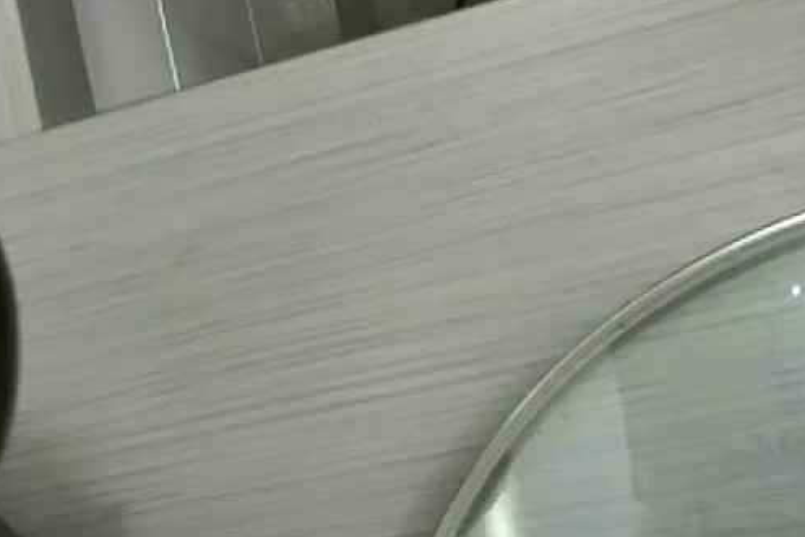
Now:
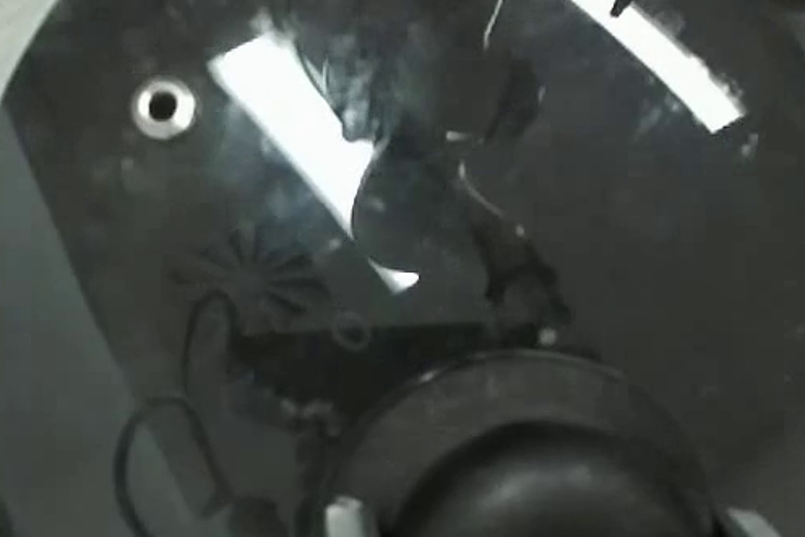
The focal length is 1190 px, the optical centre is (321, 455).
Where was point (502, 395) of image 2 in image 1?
out of view
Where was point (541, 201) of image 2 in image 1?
out of view
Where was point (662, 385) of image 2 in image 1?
out of view
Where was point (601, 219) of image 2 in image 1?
out of view
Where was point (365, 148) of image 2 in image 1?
out of view
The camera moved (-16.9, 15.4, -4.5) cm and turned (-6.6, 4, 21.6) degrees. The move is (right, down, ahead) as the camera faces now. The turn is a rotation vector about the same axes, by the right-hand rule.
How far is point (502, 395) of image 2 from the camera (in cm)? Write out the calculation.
Match in image 1: out of view, so can't triangulate
Estimated depth ≈ 17.6 cm
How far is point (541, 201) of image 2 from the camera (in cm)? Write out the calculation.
Match in image 1: out of view, so can't triangulate
Estimated depth ≈ 21.0 cm
